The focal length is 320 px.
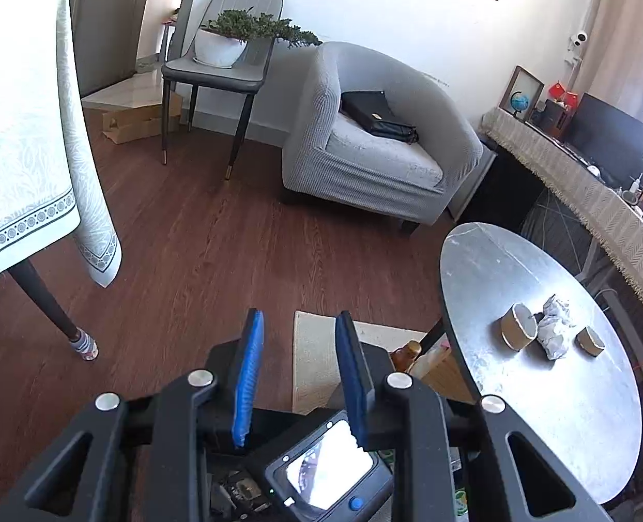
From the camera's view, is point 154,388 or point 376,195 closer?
point 154,388

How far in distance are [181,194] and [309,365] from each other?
78.4 cm

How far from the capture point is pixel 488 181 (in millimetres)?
1523

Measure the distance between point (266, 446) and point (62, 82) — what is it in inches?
15.39

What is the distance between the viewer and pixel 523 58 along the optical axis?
1270 millimetres

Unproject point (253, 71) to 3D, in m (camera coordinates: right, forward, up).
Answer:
(-0.278, 1.135, 0.792)

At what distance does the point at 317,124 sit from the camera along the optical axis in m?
0.97

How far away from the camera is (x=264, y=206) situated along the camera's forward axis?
3.979ft

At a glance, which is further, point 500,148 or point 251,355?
point 500,148

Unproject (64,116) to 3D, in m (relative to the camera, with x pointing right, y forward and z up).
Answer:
(-0.281, 0.236, 0.155)

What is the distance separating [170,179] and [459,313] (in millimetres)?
1184

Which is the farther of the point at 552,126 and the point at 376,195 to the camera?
the point at 552,126

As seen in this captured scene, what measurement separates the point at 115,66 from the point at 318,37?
1.62 m

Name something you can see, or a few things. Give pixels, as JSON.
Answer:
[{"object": "tabletop", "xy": [561, 413]}]

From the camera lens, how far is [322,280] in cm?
102.6

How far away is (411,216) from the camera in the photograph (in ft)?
4.17

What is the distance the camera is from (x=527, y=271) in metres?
0.43

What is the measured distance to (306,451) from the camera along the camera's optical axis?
184 millimetres
